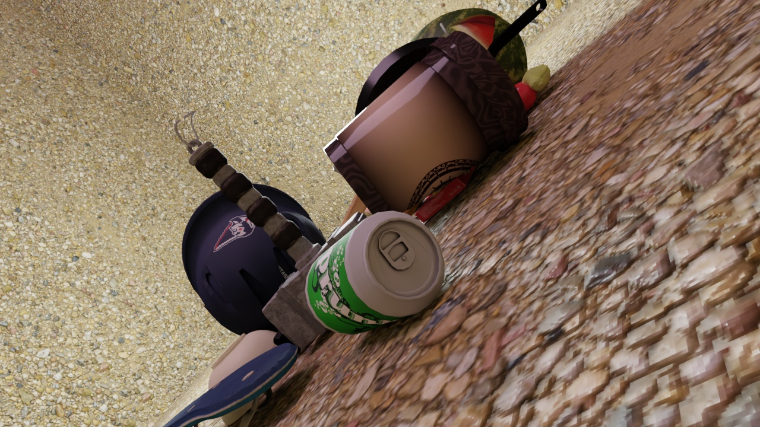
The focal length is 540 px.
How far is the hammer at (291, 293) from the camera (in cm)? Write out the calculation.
Edges: (369, 213), (274, 342)
Real size across the view ≈ 24.6 cm
Size in the image = √((369 - 274)² + (342 - 213)²) = 160 px
Depth = focal length · real size / size in the image = 540 · 24.6 / 160 = 83.0 cm
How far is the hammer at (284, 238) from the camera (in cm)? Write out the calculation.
Edges: (189, 111), (305, 348)
Real size across the view ≈ 34.0 cm
Size in the image = √((305 - 189)² + (348 - 111)²) = 264 px
Depth = focal length · real size / size in the image = 540 · 34.0 / 264 = 69.5 cm
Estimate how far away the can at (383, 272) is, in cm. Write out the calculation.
Edges: (306, 277), (443, 277)
Real size across the view ≈ 12.4 cm
Size in the image = 443 - 306 = 137 px
Depth = focal length · real size / size in the image = 540 · 12.4 / 137 = 48.9 cm
